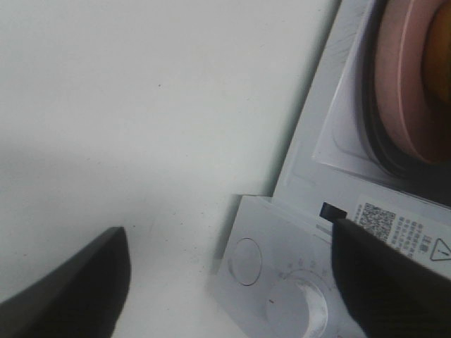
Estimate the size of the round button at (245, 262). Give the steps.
Actual span ≈ 3.5 cm
Endpoints: (245, 238), (245, 285)
Span in the image = 285 − 238 = 47 px
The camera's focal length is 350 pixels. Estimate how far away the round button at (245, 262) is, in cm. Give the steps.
Distance = focal length × actual span / span in the image = 350 × 3.5 / 47 = 26.1 cm
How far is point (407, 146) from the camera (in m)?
0.303
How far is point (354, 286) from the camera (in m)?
0.106
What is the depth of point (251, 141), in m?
0.302
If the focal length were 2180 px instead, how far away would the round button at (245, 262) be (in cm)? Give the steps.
Distance = focal length × actual span / span in the image = 2180 × 3.5 / 47 = 162.3 cm
